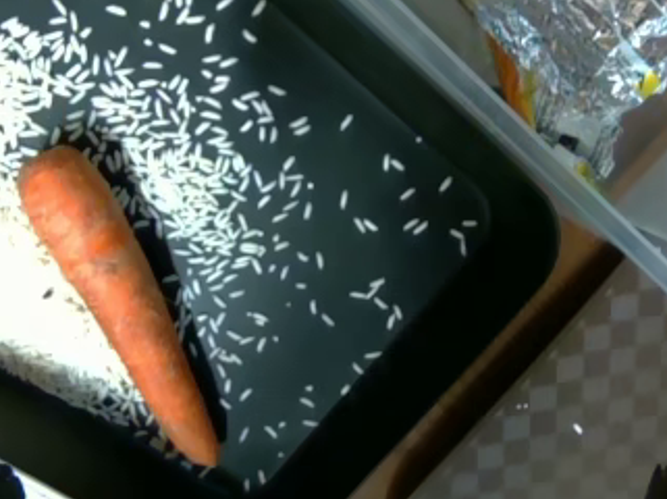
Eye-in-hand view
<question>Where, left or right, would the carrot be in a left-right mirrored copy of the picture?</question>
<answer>Right.</answer>
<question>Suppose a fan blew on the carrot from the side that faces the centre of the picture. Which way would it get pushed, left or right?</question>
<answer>Left.</answer>
